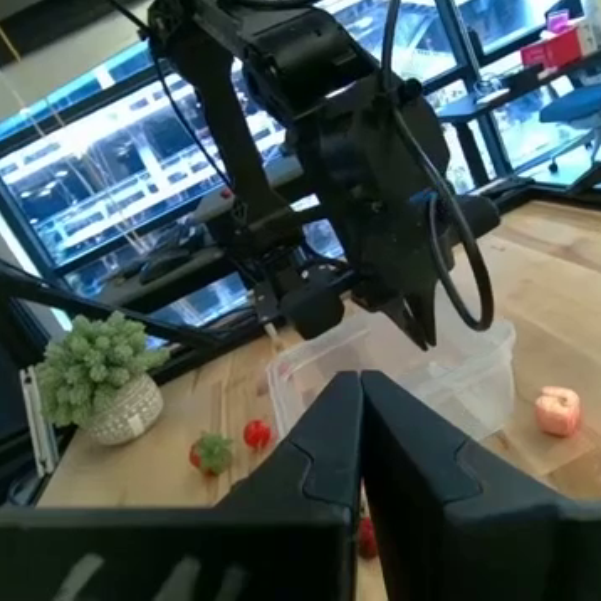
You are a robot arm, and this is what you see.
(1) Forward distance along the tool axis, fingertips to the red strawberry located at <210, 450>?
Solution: That'd be 310 millimetres.
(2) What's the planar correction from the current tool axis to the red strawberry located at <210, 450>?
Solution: It's 103 millimetres to the left and 239 millimetres down in the gripper's frame.
